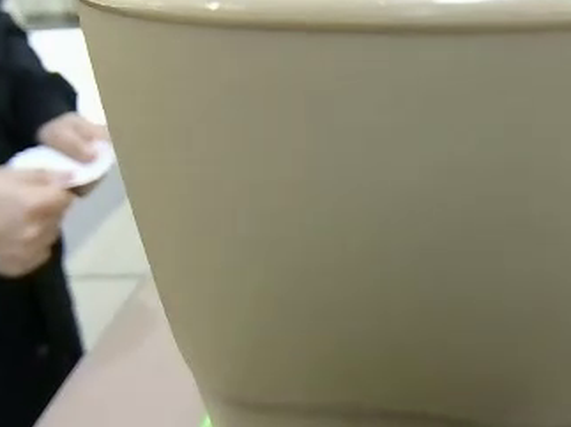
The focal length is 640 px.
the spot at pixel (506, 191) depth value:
5.4 centimeters
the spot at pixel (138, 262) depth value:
209.6 centimeters
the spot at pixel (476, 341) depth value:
6.5 centimeters
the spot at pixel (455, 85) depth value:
4.9 centimeters
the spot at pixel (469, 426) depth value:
7.3 centimeters
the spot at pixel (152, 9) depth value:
5.5 centimeters
